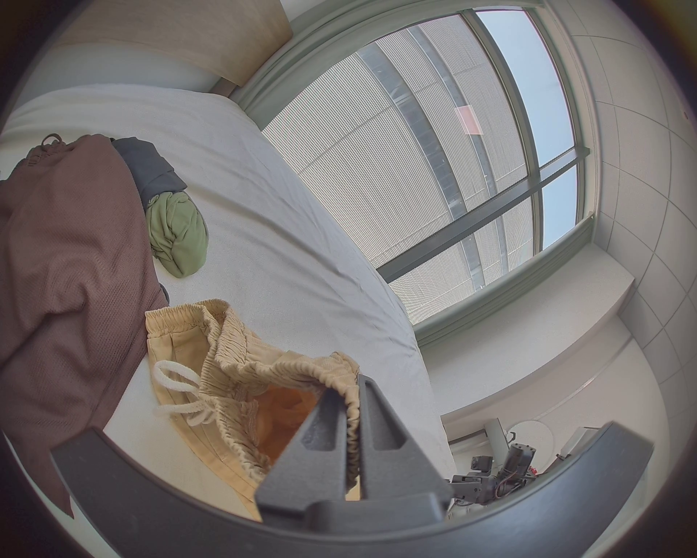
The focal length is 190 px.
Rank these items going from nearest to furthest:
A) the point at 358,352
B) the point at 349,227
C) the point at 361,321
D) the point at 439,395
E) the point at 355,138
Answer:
the point at 358,352, the point at 361,321, the point at 355,138, the point at 349,227, the point at 439,395

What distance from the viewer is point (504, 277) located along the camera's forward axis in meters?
1.530

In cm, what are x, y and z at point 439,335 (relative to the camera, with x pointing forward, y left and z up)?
(185.8, -98.5, -59.5)

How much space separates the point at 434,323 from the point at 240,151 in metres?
1.977

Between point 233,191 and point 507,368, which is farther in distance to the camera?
point 507,368

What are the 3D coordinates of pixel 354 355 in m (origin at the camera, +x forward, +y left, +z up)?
(0.497, -0.017, -0.207)

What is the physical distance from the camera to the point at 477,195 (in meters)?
1.244

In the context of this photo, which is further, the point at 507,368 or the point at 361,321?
the point at 507,368

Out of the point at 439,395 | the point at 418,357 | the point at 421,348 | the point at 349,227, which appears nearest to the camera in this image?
the point at 418,357

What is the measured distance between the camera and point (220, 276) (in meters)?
0.270

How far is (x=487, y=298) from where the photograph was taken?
161.2 centimetres

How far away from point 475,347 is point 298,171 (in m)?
2.284

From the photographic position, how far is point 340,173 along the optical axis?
1118 mm

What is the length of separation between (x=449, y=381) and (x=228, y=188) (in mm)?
2273

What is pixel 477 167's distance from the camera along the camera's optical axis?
3.622ft

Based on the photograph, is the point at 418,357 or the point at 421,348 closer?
the point at 418,357

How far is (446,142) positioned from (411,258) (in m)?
0.890

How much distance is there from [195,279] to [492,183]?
72.73 inches

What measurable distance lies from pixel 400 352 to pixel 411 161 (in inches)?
46.11

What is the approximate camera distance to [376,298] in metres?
0.981

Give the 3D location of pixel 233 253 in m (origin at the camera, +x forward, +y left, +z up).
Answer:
(0.318, 0.213, 0.049)

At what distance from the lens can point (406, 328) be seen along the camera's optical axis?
4.159 ft

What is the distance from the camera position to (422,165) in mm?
1110
